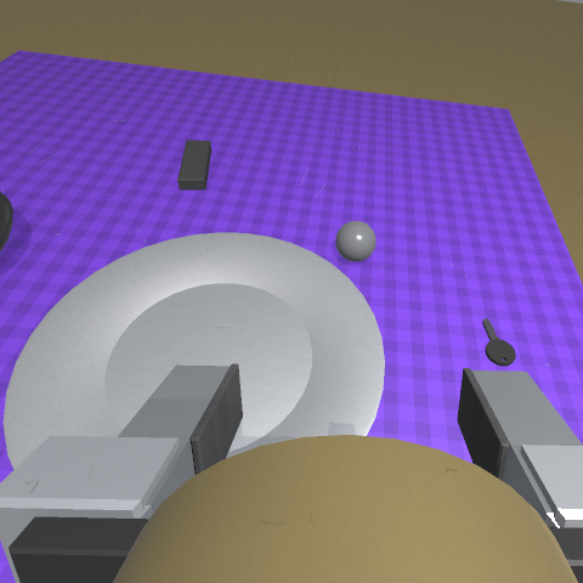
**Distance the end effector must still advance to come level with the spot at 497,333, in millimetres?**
245 millimetres

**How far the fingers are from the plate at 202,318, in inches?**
10.6 inches

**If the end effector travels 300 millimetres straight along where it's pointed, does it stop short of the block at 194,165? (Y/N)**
Y

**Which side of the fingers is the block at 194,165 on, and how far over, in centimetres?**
18.1 centimetres left

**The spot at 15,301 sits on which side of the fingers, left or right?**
left

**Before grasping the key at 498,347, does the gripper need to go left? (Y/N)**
N

